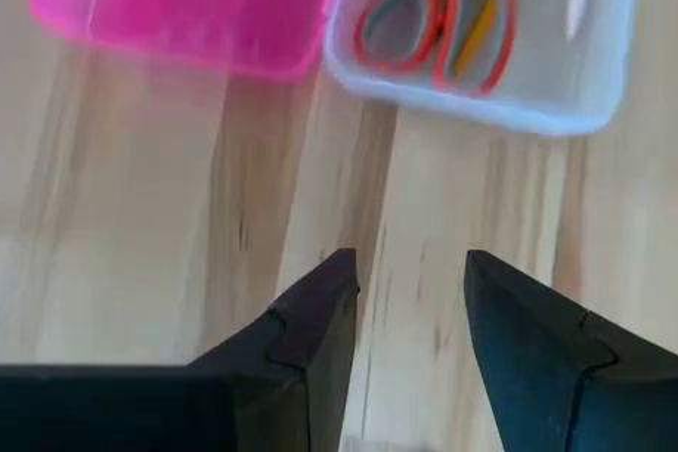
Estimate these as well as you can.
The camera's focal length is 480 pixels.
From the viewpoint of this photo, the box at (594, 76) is 22.7 cm away.
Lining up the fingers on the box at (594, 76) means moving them 9.4 cm right and 2.9 cm up.
